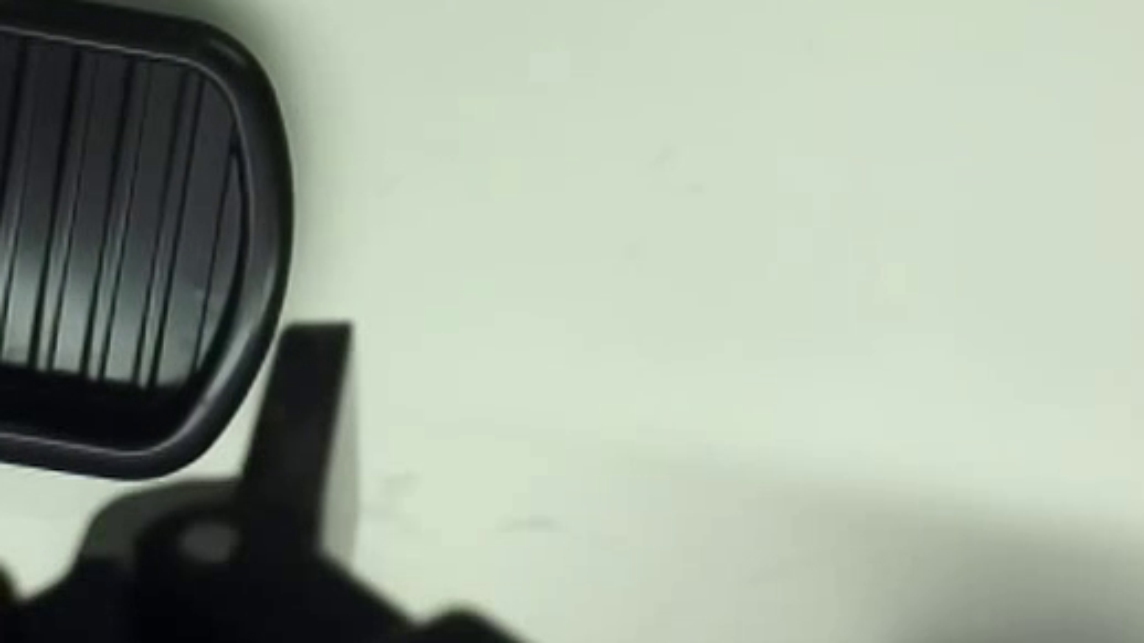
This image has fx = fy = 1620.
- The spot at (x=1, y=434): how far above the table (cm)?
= 2.7
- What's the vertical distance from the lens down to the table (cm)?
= 53.5
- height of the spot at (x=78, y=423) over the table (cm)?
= 1.9
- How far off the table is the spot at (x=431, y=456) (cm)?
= 0.0
